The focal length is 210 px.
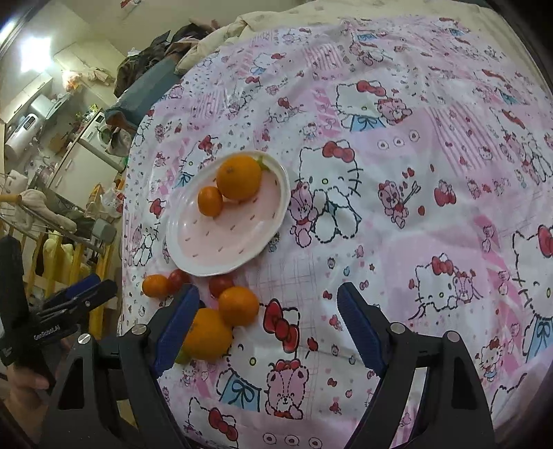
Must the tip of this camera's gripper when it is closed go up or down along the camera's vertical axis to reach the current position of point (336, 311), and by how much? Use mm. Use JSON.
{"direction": "down", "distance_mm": 36}

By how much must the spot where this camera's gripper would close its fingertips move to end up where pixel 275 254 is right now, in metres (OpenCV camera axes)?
(0.007, -0.009, 0.105)

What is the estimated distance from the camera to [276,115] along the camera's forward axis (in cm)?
32.8

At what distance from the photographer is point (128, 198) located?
17.87 inches

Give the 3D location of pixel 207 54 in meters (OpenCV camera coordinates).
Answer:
(-0.249, -0.722, 0.632)

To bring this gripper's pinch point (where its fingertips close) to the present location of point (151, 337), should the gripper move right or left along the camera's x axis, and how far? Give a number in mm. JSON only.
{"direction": "left", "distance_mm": 47}

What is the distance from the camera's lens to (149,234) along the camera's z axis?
351 mm

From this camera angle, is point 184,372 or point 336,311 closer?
point 336,311

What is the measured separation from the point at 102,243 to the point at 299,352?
2.028 meters

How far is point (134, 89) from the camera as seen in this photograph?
443mm

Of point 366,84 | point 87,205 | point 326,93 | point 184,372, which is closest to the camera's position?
point 184,372

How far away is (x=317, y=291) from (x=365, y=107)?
268 mm

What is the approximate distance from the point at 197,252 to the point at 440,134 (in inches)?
14.14

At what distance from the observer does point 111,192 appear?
161.8 cm

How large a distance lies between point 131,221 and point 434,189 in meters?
0.584

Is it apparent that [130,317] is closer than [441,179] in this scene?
No

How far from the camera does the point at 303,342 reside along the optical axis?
0.178 meters

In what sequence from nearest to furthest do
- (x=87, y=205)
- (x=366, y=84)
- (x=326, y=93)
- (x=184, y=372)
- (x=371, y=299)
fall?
(x=371, y=299) < (x=184, y=372) < (x=366, y=84) < (x=326, y=93) < (x=87, y=205)

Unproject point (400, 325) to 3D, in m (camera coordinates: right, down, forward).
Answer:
(0.055, 0.040, 0.070)

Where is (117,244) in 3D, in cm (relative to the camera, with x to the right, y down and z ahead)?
(-126.7, 12.3, 147.1)

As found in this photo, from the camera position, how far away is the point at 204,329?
0.645ft

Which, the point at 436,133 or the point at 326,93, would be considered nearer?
the point at 436,133

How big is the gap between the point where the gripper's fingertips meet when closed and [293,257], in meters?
0.095

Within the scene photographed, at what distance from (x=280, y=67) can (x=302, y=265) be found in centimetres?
44.4

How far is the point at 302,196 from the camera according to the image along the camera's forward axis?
24.5 centimetres

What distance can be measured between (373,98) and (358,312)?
1.029ft

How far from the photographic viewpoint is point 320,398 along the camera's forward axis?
0.137 meters
